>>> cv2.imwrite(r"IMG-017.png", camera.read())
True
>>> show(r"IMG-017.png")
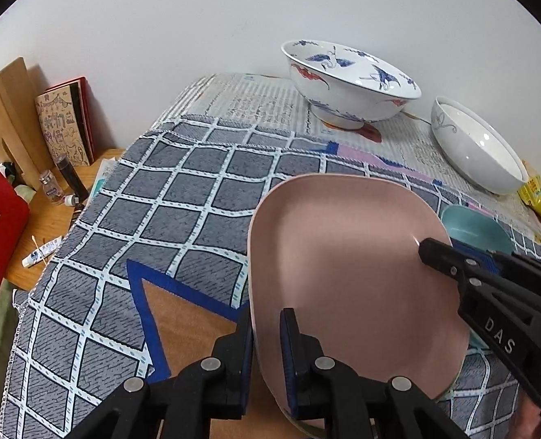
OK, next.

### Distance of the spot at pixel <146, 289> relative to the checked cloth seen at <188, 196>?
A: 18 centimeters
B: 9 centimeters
B

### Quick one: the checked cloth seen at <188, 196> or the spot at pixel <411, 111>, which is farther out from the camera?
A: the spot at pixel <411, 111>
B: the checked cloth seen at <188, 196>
A

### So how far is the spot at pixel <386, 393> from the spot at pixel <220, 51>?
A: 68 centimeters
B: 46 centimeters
B

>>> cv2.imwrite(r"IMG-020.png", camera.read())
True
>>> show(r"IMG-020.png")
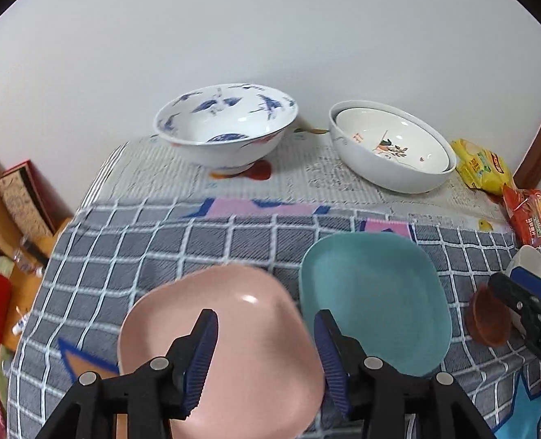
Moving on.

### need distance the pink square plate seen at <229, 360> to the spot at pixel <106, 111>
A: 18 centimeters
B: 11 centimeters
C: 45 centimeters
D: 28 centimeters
C

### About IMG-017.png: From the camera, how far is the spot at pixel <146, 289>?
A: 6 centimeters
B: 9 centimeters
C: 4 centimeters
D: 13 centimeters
D

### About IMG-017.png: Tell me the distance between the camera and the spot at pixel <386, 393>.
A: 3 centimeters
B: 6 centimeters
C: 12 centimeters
B

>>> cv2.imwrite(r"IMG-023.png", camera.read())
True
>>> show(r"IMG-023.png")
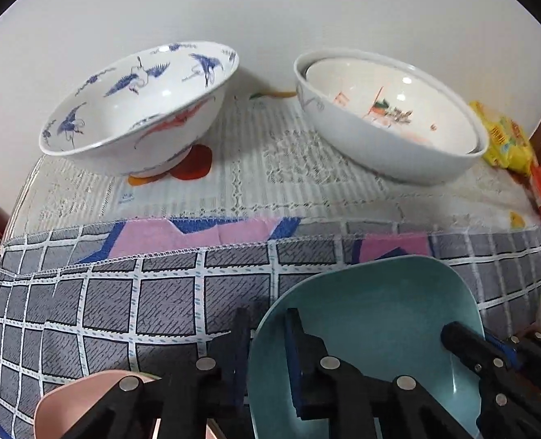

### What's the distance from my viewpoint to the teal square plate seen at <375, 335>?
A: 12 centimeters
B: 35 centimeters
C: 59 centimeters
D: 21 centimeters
A

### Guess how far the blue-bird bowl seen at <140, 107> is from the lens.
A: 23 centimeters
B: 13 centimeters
A

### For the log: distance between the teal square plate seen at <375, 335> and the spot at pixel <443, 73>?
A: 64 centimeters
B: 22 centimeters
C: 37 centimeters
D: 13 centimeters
C

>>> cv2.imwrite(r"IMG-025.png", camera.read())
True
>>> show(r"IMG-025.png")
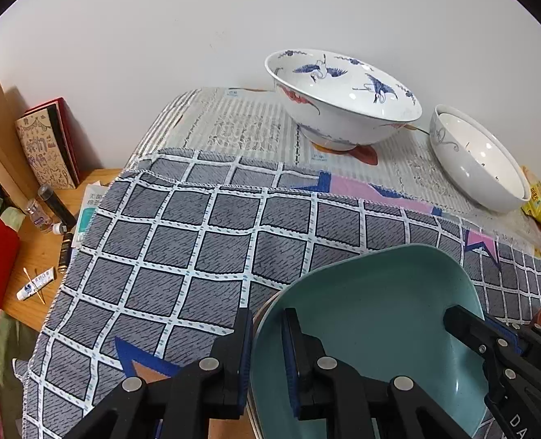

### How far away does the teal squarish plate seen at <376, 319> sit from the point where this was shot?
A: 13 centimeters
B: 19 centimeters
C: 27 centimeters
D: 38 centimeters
A

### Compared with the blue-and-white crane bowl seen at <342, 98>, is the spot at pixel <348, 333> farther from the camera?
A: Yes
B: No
B

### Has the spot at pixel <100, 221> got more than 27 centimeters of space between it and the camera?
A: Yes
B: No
B

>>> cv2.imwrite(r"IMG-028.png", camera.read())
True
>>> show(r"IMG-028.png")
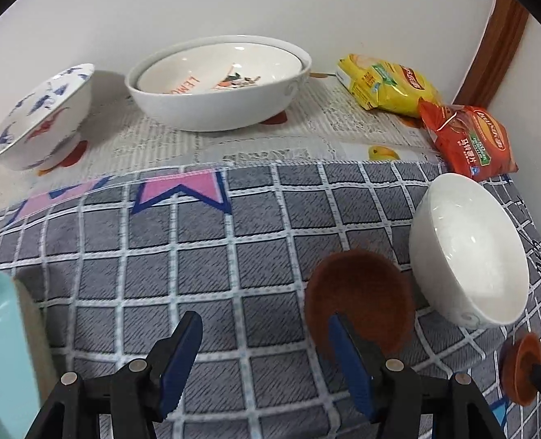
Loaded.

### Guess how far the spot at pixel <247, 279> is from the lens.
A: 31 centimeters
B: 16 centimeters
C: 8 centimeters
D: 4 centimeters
B

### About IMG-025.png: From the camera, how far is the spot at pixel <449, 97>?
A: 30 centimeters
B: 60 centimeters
A

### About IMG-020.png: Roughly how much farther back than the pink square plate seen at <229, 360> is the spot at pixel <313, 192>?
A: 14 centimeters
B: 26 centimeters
A

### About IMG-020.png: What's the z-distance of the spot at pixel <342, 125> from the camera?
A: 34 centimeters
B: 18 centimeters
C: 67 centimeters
A

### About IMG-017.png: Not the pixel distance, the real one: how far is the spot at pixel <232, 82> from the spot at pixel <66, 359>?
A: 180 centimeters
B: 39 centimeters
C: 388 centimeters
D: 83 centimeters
B

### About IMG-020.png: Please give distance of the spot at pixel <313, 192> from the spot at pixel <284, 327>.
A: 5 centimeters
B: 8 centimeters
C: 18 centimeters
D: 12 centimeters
C

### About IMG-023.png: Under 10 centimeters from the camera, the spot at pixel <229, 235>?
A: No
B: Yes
A

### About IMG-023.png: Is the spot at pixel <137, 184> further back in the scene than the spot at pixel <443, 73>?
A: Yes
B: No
B

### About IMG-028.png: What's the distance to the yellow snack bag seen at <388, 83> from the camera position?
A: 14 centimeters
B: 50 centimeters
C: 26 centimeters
C

